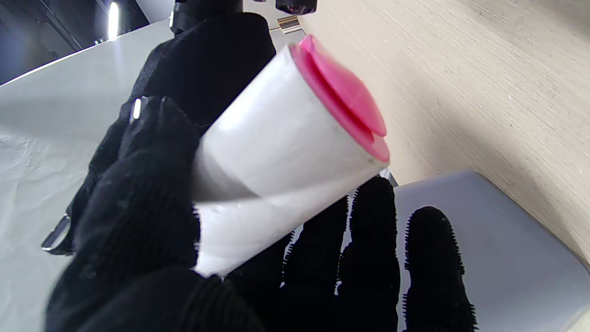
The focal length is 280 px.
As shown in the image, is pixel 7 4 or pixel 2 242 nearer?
pixel 2 242

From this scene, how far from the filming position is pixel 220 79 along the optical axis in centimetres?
14.9

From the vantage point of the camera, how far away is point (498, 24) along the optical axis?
8.65 inches

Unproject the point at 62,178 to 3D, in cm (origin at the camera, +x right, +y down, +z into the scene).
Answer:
(-57.9, 3.0, 67.2)

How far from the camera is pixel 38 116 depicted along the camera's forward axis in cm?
82.7

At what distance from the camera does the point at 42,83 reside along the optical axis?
86.2 cm

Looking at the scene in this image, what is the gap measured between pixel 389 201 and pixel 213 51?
0.374ft

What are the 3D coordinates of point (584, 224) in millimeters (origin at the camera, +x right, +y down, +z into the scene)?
(204, 41, 207)

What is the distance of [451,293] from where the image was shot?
0.108m

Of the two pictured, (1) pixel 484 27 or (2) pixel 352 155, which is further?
(1) pixel 484 27

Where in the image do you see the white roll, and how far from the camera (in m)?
(277, 156), 0.088 m

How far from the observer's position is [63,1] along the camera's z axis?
3785 millimetres

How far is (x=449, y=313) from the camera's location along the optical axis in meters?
0.104

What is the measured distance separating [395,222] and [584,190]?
0.542ft

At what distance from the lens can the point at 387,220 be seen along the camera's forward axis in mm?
129

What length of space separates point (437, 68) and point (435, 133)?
80 millimetres

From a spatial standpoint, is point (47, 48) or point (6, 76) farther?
point (47, 48)

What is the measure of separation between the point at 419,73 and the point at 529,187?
0.547ft
